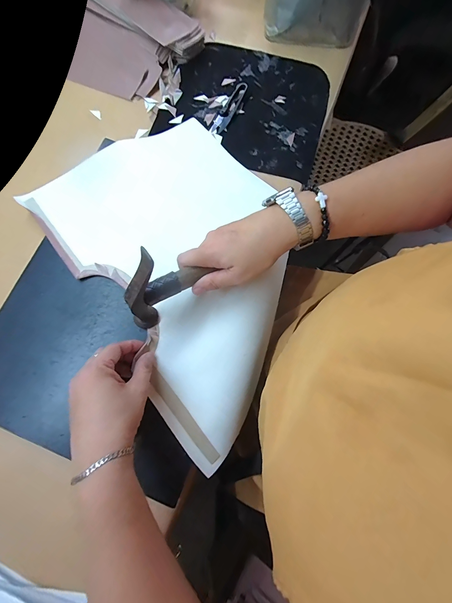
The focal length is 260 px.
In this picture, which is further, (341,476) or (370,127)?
(370,127)

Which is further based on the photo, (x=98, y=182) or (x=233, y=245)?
(x=98, y=182)

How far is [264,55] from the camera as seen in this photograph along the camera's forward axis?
46.4cm

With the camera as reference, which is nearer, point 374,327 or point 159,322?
point 374,327

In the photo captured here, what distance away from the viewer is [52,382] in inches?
12.55

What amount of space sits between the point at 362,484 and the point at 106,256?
35.7 centimetres

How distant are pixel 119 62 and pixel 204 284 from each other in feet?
1.416

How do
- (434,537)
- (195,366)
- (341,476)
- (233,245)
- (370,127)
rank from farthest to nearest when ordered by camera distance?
(370,127), (195,366), (233,245), (341,476), (434,537)

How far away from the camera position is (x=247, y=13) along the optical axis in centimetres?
48.5

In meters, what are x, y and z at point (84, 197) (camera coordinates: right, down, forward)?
(-0.201, -0.147, 0.372)

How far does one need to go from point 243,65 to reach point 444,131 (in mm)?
1525

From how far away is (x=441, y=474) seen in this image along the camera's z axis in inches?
4.85

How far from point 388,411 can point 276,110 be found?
48.0cm

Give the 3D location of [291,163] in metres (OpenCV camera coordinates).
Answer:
(0.104, -0.218, 0.416)

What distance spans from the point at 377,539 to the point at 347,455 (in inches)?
1.51

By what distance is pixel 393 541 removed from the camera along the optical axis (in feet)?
0.414

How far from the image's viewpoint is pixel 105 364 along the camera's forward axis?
26.3cm

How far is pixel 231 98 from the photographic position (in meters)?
0.443

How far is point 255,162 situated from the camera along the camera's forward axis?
0.416m

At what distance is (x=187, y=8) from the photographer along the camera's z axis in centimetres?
46.6

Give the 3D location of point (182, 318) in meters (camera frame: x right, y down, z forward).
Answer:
(-0.056, 0.022, 0.338)

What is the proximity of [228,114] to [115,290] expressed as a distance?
342 millimetres

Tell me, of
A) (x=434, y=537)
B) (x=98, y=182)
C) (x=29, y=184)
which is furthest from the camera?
(x=29, y=184)
